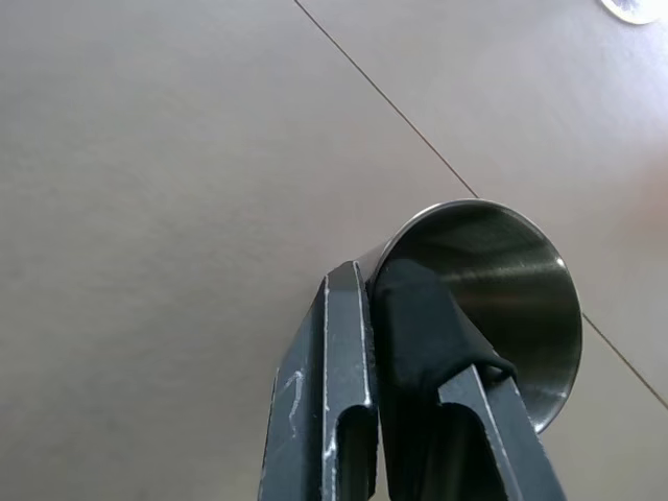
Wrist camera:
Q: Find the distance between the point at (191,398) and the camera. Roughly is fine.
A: Its depth is about 139 mm.
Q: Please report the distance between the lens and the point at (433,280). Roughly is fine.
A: Its depth is about 76 mm.
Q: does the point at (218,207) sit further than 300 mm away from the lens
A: No
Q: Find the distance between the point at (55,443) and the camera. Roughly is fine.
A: Close to 124 mm.
